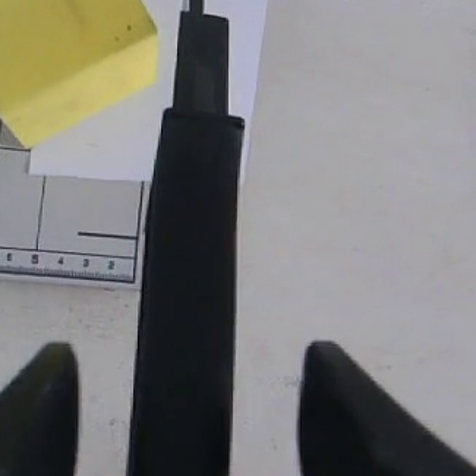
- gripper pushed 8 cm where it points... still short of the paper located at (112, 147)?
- yep
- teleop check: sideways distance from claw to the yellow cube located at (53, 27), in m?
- left by 0.045 m
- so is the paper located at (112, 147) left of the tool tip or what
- yep
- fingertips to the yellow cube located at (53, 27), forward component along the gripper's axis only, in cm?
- 14.4 cm
